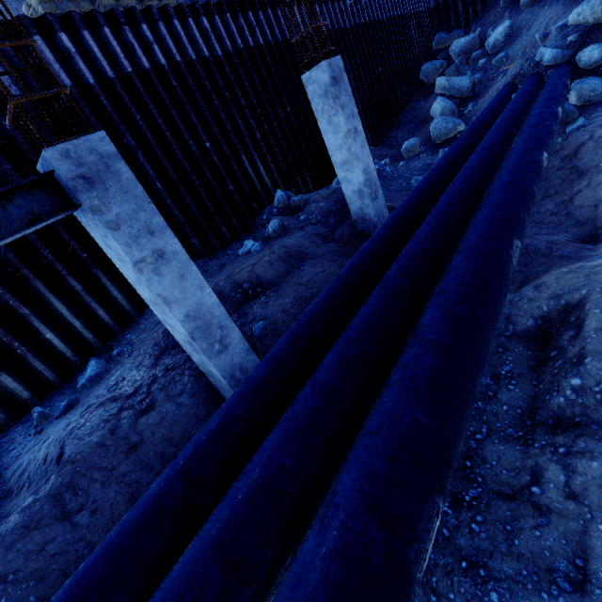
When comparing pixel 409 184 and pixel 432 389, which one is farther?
pixel 409 184

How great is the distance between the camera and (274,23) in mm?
10375

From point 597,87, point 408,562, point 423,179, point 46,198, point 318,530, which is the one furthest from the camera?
point 597,87

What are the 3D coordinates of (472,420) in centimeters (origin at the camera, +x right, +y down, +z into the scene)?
(222, 155, 389)

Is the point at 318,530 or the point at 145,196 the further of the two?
the point at 145,196

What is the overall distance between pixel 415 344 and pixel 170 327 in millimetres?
3125

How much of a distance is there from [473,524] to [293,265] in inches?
213

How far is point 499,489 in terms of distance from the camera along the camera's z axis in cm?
322

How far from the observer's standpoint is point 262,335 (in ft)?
18.6

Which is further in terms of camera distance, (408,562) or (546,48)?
(546,48)

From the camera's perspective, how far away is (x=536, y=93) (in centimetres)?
980

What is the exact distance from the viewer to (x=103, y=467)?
4.39m

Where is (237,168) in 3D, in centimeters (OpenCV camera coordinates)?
(-200, -417, 950)

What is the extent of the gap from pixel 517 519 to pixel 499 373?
190cm

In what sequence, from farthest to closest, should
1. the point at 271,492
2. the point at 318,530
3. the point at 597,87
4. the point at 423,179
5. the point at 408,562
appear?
the point at 597,87, the point at 423,179, the point at 271,492, the point at 318,530, the point at 408,562

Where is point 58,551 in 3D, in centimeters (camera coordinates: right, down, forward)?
(-301, 311, 374)

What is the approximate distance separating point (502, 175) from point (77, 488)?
8061 mm

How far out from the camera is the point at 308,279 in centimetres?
655

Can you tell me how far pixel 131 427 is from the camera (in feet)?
15.6

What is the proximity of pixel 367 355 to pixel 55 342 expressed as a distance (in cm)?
674

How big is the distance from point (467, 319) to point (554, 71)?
13.2 m

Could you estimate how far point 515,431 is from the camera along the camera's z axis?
3.67m

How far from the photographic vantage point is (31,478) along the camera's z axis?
4.72 metres
